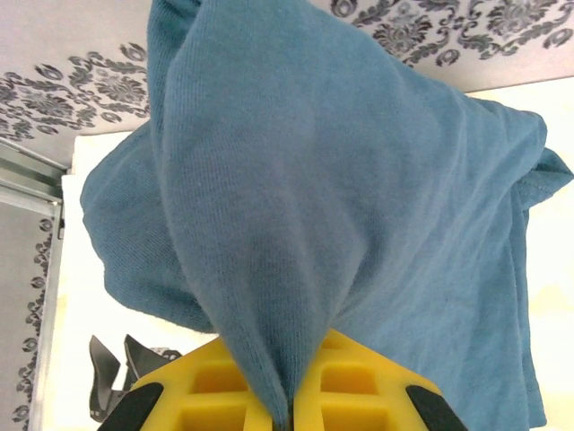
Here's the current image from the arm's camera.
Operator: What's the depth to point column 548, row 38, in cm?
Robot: ~20.1 cm
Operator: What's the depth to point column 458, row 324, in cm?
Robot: ~19.9 cm
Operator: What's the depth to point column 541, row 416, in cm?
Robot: ~19.7 cm
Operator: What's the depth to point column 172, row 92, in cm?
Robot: ~6.4 cm
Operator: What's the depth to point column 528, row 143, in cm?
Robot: ~19.4 cm
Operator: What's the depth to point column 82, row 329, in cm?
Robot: ~25.8 cm
